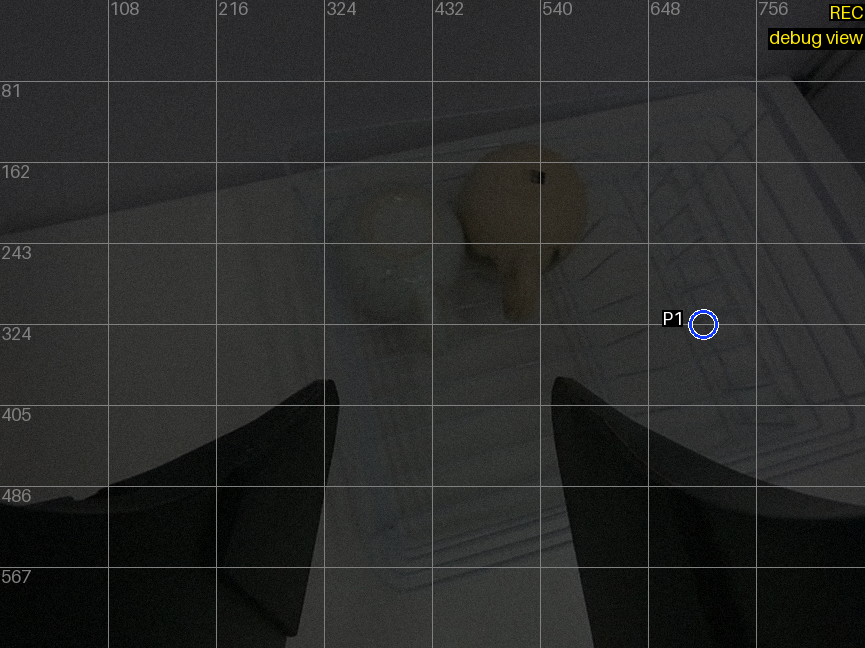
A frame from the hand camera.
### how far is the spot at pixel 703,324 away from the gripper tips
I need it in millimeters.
412 millimeters.

